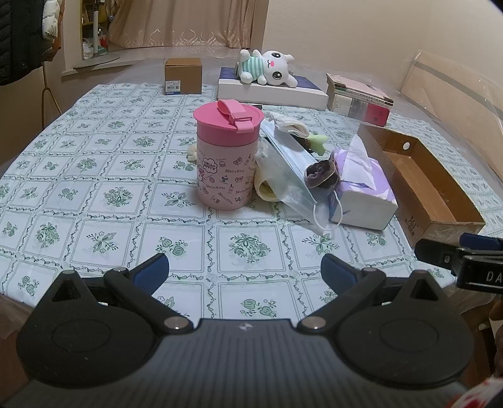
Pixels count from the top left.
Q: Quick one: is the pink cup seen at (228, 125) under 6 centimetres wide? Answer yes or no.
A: No
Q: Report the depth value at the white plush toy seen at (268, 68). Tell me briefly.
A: The depth is 63.3 centimetres.
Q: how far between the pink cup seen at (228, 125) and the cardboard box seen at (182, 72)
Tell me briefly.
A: Approximately 53.1 centimetres.
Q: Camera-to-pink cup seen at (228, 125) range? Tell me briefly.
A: Looks like 25.7 centimetres.
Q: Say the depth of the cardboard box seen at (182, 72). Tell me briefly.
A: 64.6 centimetres or so.
